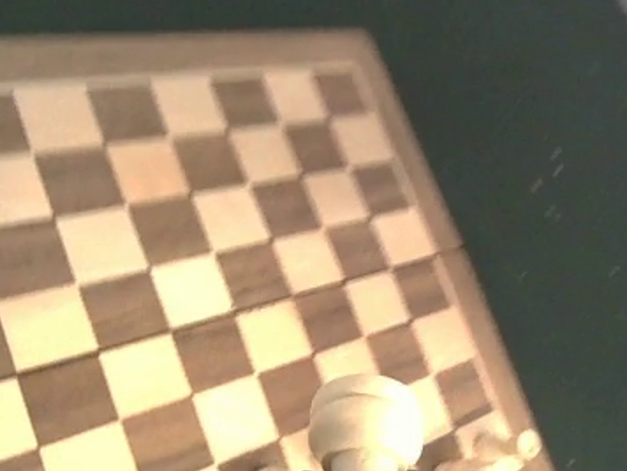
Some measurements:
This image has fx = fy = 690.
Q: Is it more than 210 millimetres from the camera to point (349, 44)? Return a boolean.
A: True
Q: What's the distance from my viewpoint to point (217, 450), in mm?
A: About 281 millimetres
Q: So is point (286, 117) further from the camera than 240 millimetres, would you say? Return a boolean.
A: True
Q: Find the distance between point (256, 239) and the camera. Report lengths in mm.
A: About 328 millimetres
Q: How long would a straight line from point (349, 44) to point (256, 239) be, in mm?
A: About 147 millimetres
